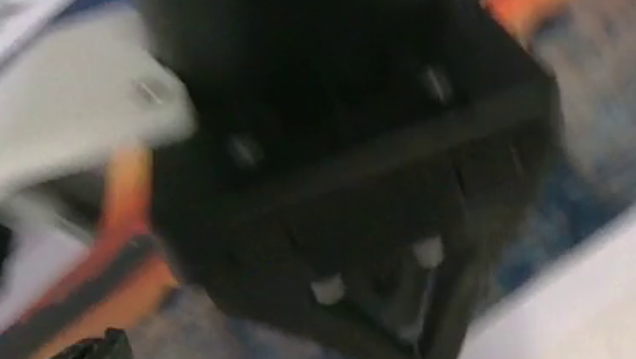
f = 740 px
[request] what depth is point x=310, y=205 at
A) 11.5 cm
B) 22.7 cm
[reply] A)
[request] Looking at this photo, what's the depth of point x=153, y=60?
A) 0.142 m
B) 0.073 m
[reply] A)
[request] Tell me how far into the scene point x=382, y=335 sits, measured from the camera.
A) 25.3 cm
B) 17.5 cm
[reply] B)
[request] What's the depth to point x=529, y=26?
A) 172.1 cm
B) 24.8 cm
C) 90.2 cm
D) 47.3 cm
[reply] B)
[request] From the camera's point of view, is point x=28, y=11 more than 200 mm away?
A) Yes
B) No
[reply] A)
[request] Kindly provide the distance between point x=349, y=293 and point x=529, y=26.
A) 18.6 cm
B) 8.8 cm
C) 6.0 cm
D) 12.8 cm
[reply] D)
